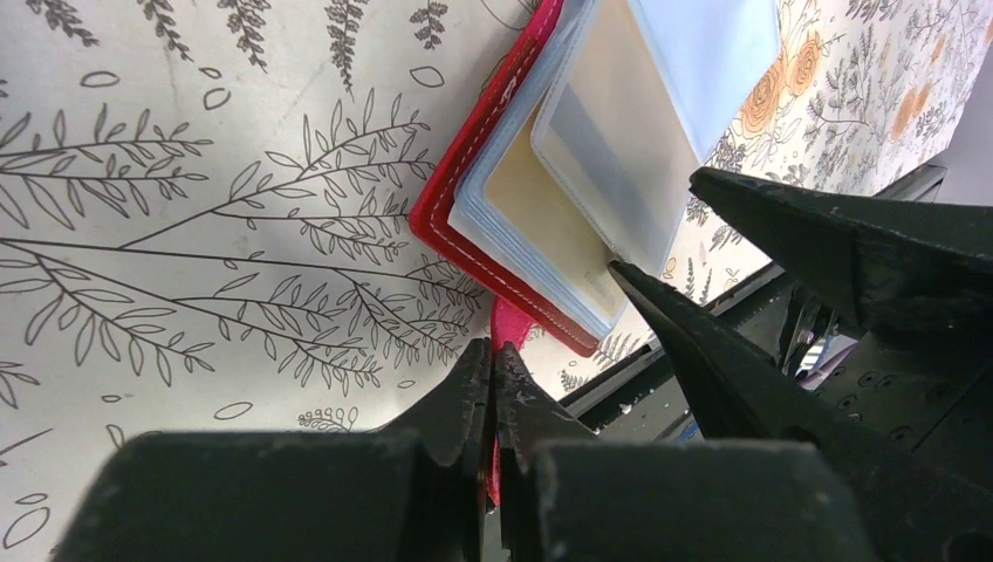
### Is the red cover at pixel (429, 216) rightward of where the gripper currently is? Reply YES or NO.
NO

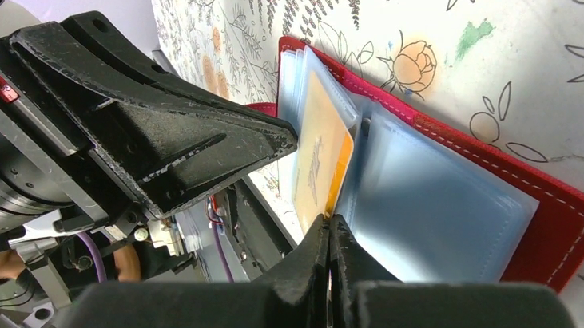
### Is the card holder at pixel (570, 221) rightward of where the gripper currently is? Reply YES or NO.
YES

